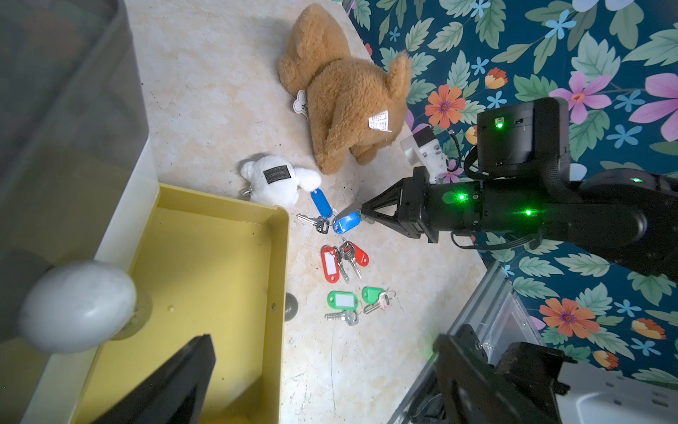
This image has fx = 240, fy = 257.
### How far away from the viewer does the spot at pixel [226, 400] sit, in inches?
about 9.3 in

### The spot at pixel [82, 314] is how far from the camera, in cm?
about 7.6 cm

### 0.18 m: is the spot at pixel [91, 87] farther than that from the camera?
no

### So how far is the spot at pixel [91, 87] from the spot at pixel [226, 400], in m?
about 0.267 m

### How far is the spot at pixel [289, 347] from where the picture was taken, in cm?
about 28.1 cm

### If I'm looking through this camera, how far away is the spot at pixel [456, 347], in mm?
about 89 mm

